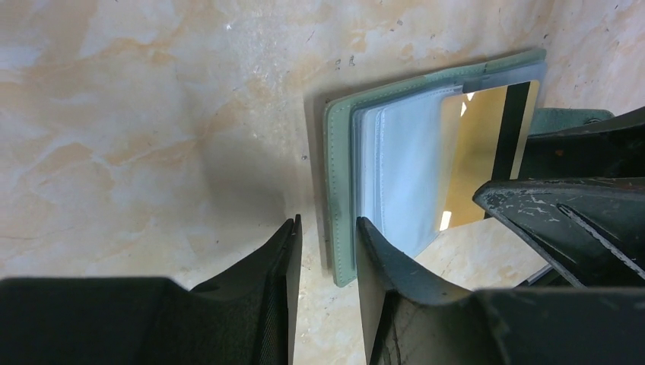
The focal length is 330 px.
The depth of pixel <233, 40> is 110 mm.
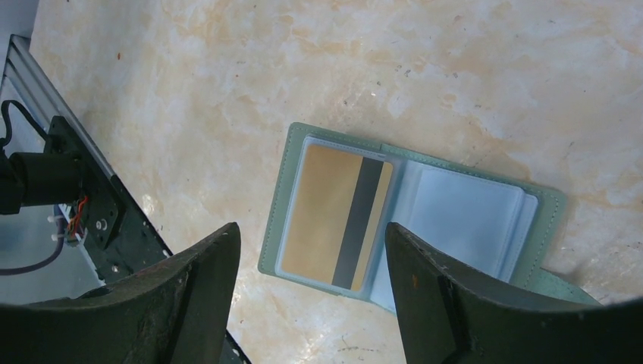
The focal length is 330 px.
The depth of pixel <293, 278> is 217 mm.
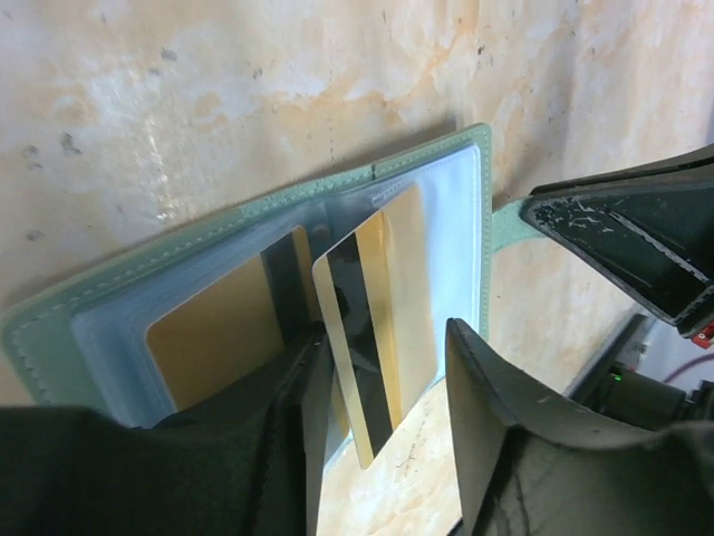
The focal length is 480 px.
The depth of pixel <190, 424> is 73 mm.
